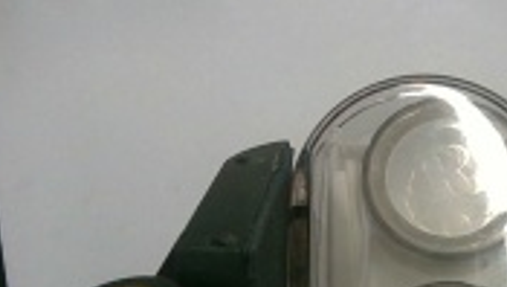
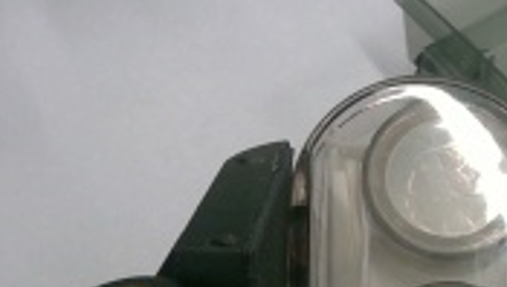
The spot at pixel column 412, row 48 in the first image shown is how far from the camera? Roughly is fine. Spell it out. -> nineteen centimetres
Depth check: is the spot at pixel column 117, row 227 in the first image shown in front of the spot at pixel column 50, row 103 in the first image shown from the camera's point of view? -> yes
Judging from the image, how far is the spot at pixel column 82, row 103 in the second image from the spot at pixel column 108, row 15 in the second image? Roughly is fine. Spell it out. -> five centimetres
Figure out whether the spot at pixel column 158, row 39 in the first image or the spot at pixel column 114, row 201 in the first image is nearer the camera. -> the spot at pixel column 114, row 201 in the first image
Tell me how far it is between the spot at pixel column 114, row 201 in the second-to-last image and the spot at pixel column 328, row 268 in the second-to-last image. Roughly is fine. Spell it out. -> eleven centimetres
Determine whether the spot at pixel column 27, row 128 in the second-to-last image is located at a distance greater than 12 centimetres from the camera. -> yes
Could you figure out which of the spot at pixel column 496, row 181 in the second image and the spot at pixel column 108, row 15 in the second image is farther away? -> the spot at pixel column 108, row 15 in the second image
